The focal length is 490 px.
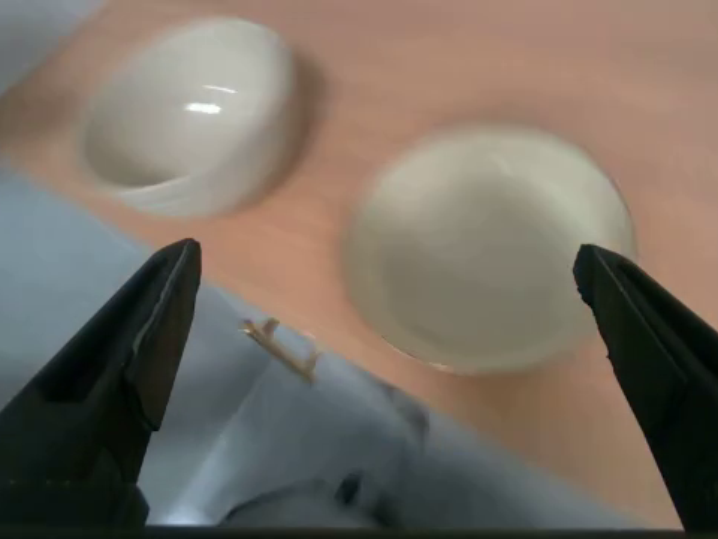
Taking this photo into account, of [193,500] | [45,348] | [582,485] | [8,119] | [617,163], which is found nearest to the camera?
[582,485]

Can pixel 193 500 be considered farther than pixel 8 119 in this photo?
Yes

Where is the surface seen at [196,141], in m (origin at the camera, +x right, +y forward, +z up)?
(-0.121, 0.362, 0.096)

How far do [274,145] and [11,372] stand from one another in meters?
0.579

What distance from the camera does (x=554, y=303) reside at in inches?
9.42

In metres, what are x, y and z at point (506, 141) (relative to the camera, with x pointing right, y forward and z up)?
(0.083, 0.276, 0.073)

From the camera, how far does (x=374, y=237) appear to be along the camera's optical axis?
0.927 feet

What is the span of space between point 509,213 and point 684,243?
3.36 inches

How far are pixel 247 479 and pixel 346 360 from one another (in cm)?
90.0

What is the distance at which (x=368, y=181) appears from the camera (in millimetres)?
307

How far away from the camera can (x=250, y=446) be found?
105.3 cm

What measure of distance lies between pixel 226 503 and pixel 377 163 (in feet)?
3.092

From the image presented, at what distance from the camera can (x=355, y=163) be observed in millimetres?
318

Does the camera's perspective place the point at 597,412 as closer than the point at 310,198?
Yes

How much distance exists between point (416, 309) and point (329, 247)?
2.61 inches

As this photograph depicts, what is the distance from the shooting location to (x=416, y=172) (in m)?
0.292

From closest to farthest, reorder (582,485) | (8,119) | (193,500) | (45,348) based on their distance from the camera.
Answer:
(582,485), (8,119), (45,348), (193,500)

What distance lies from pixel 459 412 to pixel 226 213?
192 millimetres

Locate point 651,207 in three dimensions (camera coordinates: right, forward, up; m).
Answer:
(0.153, 0.255, 0.033)

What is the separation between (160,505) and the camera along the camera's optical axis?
1003mm

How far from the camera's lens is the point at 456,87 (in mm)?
336

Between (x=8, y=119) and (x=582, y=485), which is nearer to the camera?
(x=582, y=485)

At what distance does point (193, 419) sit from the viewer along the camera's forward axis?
0.981 meters
